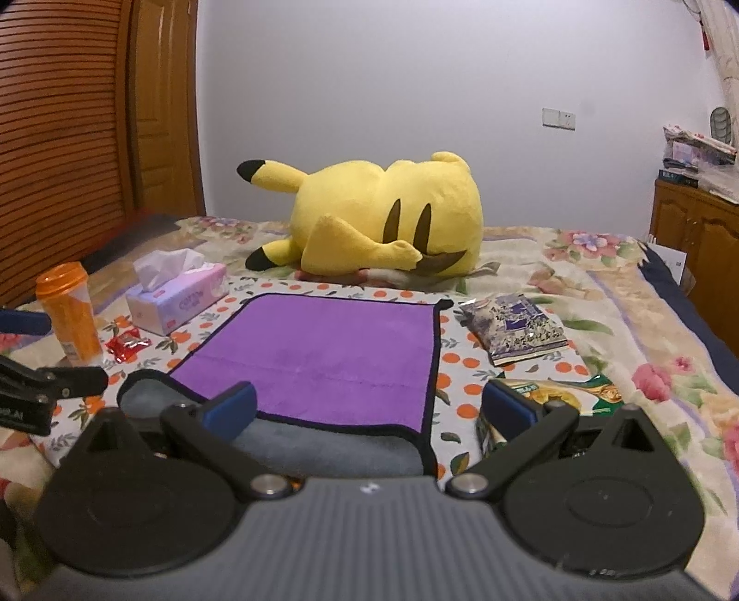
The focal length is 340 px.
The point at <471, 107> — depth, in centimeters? around 137 centimetres
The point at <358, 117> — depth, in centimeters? around 151 centimetres
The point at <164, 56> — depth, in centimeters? around 124 centimetres
